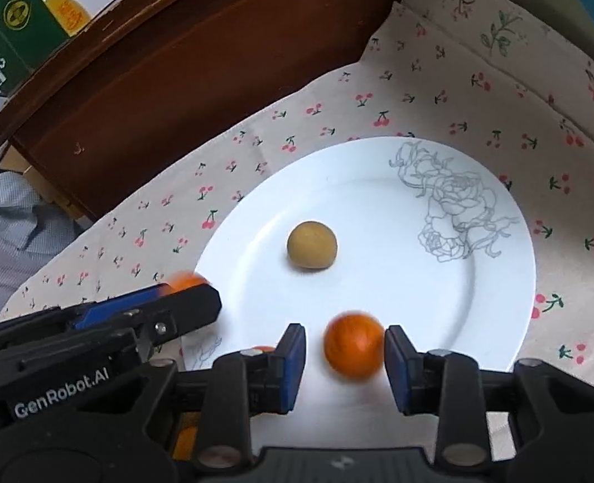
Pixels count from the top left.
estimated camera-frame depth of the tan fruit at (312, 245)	229 millimetres.
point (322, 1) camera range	324 millimetres.
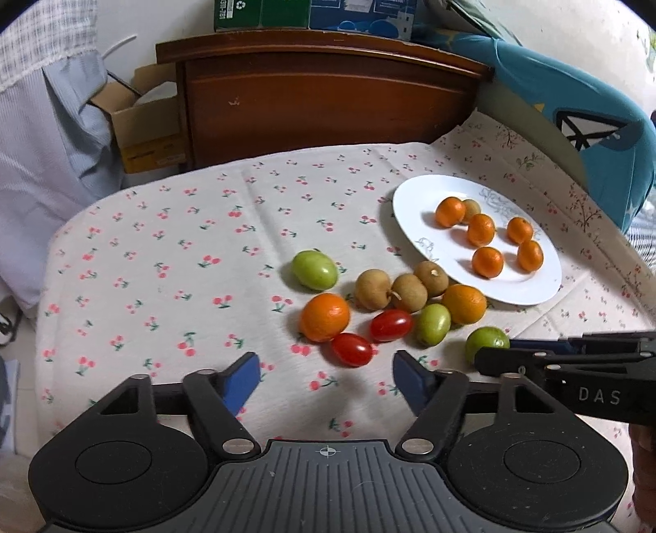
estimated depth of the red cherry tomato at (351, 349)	186 millimetres.
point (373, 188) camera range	340 millimetres.
